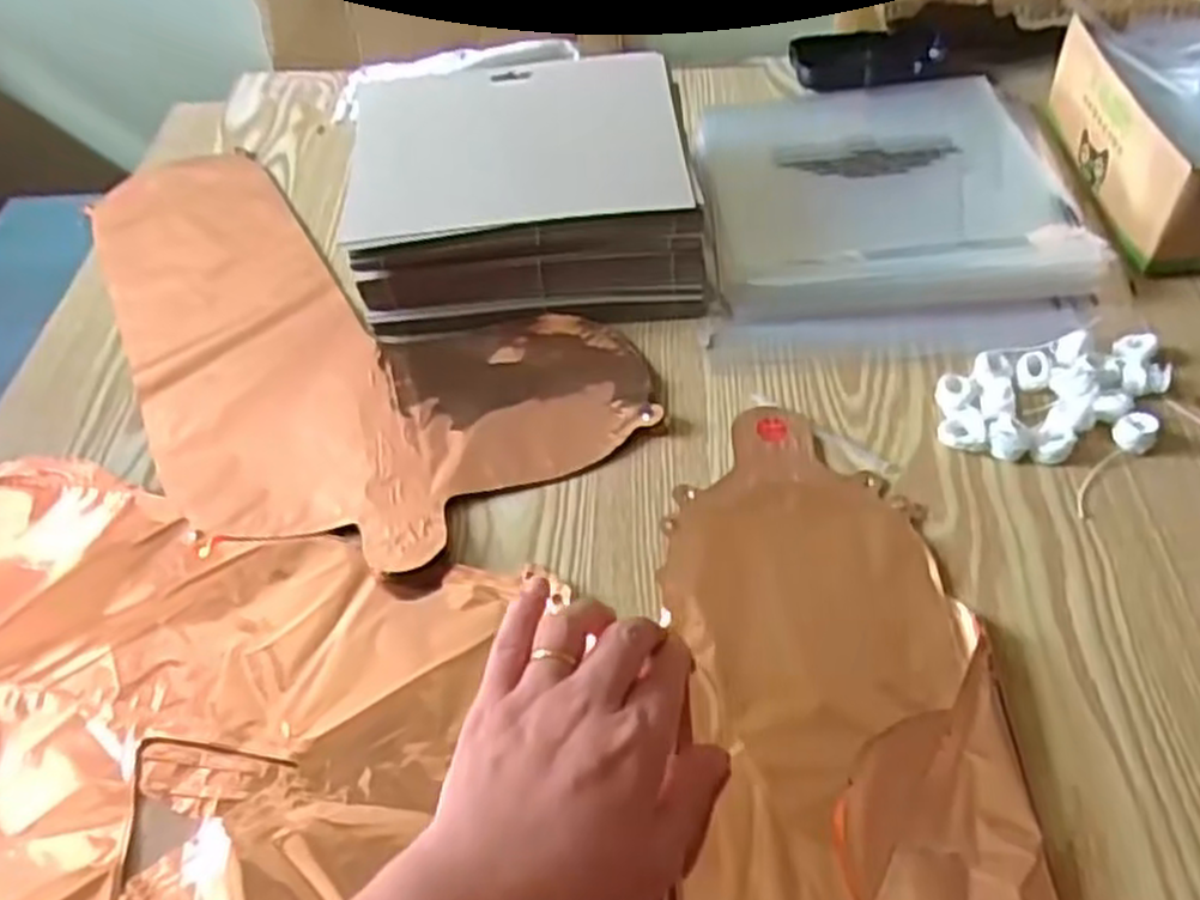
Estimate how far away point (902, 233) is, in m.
0.609
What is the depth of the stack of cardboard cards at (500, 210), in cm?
58.7
